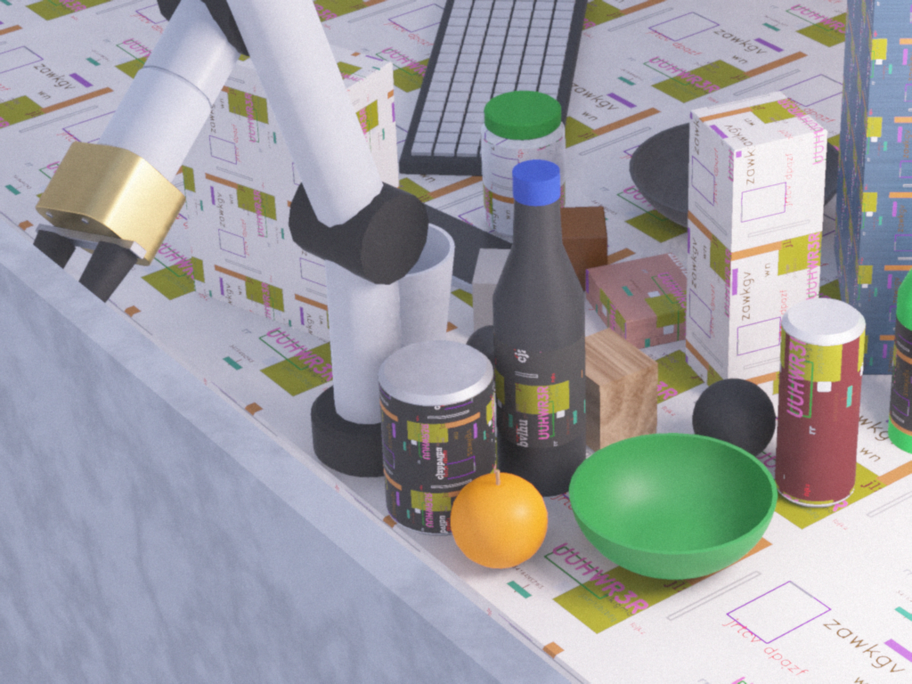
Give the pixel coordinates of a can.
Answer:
(818, 402)

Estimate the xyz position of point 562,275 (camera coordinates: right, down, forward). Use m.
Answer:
(0.068, -0.042, 1.573)

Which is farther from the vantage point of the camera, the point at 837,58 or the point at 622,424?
the point at 837,58

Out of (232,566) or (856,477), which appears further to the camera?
(856,477)

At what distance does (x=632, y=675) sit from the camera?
58.59 inches

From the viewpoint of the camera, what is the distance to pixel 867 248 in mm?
1703

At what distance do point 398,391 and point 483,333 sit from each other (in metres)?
0.199

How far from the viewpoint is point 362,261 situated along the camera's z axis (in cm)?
157.3

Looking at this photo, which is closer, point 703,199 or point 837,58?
point 703,199

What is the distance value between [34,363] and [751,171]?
62.1 cm

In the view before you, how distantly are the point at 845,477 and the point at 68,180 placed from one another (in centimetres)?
54.3

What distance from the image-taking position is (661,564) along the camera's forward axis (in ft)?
4.997

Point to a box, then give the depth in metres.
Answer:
(641, 298), 1.807 metres

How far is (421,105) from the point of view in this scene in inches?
83.19

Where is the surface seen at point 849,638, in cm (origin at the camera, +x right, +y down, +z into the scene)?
(24.1, 18.2, 151.1)

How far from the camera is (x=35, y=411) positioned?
1.195m

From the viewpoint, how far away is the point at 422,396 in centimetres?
155.6

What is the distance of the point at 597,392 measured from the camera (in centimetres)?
166.0

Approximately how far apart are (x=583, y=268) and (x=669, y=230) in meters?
0.117
